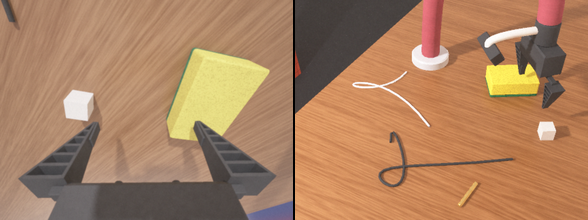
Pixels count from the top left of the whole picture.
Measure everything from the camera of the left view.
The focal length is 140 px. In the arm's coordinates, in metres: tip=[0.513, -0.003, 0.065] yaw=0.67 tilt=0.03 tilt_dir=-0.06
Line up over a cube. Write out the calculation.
Cube: pixel (79, 105)
Spot straight below the gripper: (145, 100)
Offset right in the picture ≈ -0.080 m
Offset up in the picture ≈ 0.011 m (measured in the arm's xy plane; from this camera angle, the point appears below the landing spot)
Picture right, in the arm's axes = (cos(yaw), sin(yaw)) = (cos(0.67), sin(0.67)) = (0.784, 0.621)
Picture up, in the arm's axes = (-sin(yaw), cos(yaw)) = (-0.621, 0.784)
Move = offset right * picture right + offset up * picture up = -0.080 * (0.784, 0.621) + 0.011 * (-0.621, 0.784) = (-0.070, -0.041) m
New position = tip + move = (0.513, -0.003) + (-0.070, -0.041) = (0.443, -0.044) m
Distance to move = sqrt((-0.070)^2 + (-0.041)^2) = 0.081 m
Already lined up (within 0.02 m)? 0.081 >= 0.02, so no
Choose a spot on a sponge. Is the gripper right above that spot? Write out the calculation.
Sponge: pixel (212, 92)
Spot straight below the gripper: (145, 100)
Offset right in the picture ≈ 0.067 m
Offset up in the picture ≈ 0.032 m
Picture right, in the arm's axes = (cos(yaw), sin(yaw)) = (cos(0.67), sin(0.67)) = (0.784, 0.621)
Picture up, in the arm's axes = (-sin(yaw), cos(yaw)) = (-0.621, 0.784)
Move = offset right * picture right + offset up * picture up = 0.067 * (0.784, 0.621) + 0.032 * (-0.621, 0.784) = (0.033, 0.067) m
New position = tip + move = (0.513, -0.003) + (0.033, 0.067) = (0.546, 0.064) m
Distance to move = sqrt(0.033^2 + 0.067^2) = 0.075 m
Lined up (within 0.02 m)? 0.075 >= 0.02, so no
